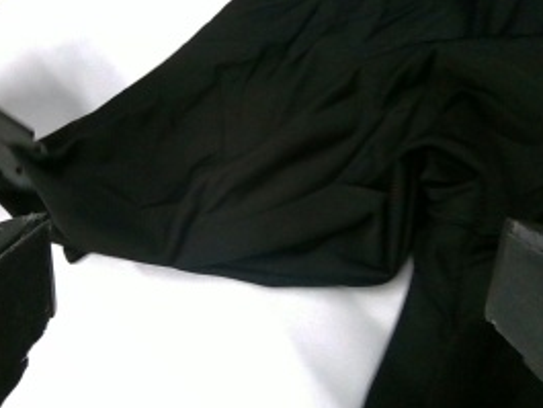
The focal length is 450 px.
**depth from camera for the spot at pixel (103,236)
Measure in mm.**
175

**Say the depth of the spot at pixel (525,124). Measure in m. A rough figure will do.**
0.14

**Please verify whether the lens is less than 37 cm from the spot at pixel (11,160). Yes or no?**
Yes

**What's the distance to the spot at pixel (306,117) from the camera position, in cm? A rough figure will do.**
18

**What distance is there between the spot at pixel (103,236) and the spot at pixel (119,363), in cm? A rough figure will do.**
5

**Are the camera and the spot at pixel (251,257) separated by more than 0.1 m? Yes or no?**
Yes

